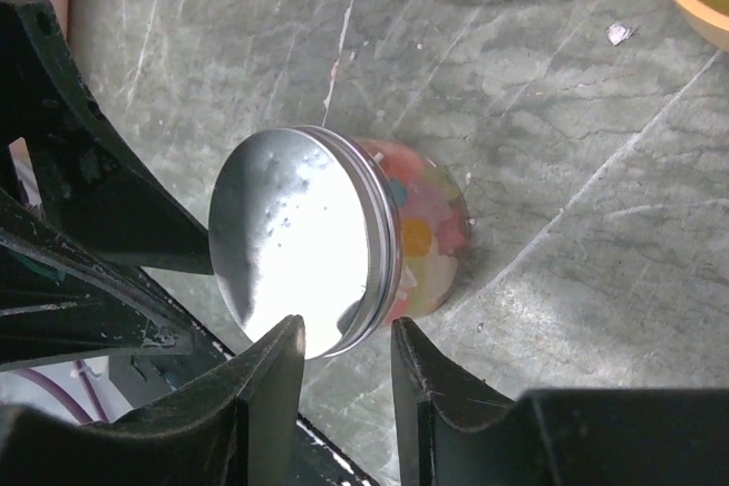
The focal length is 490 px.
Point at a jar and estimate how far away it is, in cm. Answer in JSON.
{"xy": [339, 227], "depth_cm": 15.1}
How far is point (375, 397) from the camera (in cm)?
24.3
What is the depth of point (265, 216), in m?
0.17
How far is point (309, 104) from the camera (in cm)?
24.3
